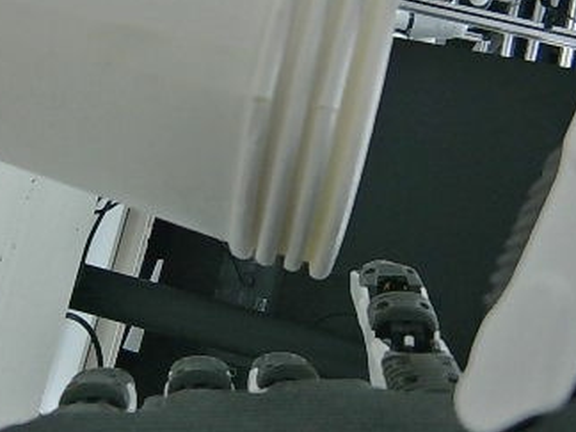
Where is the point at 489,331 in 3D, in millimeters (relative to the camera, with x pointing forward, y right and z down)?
(84, 20, 11)

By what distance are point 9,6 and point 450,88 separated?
0.554 m

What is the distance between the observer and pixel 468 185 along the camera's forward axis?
25.67 inches

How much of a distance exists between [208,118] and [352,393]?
0.197ft

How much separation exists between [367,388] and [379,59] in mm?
58

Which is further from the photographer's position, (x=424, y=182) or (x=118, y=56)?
(x=424, y=182)

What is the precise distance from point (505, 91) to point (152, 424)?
61.7cm

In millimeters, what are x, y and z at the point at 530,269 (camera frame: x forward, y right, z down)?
(83, 24, 5)

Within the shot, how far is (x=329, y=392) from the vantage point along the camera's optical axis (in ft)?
0.349

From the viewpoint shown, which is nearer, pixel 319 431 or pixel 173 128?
pixel 319 431

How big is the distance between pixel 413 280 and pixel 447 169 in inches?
18.28

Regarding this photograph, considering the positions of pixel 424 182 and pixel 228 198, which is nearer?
pixel 228 198

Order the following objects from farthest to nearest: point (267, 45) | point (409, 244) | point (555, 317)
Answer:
point (409, 244) > point (267, 45) > point (555, 317)

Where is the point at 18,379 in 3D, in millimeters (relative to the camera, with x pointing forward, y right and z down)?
(405, -134, 81)

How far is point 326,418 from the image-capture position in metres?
0.095

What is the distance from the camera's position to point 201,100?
144 millimetres

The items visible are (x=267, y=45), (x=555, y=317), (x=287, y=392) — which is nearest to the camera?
(x=555, y=317)

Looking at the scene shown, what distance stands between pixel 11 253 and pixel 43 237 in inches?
1.66

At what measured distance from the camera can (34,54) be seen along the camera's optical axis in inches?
5.92

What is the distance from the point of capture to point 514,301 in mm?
83

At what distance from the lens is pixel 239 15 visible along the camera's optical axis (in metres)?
0.142

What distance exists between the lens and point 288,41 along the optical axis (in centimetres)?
14.1

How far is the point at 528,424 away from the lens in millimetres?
78
